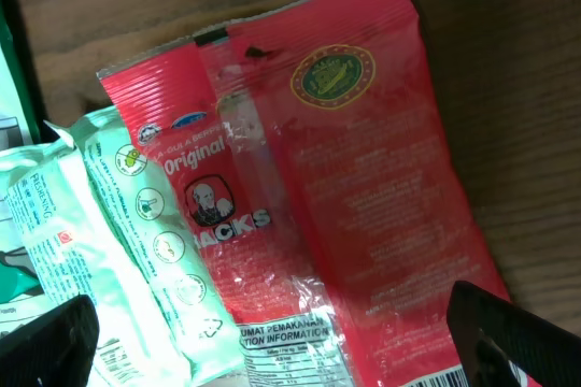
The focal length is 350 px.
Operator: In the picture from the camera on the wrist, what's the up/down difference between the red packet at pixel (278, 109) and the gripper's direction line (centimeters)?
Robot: up by 4.8 cm
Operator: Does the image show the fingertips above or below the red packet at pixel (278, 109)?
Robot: below
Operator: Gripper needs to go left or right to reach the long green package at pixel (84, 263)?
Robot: left
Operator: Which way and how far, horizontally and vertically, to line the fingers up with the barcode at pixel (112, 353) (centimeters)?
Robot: left by 6.4 cm, then down by 5.2 cm
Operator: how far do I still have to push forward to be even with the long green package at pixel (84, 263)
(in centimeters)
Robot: 4.7 cm
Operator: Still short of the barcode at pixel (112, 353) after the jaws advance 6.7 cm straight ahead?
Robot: nope
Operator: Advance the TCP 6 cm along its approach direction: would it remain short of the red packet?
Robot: nope
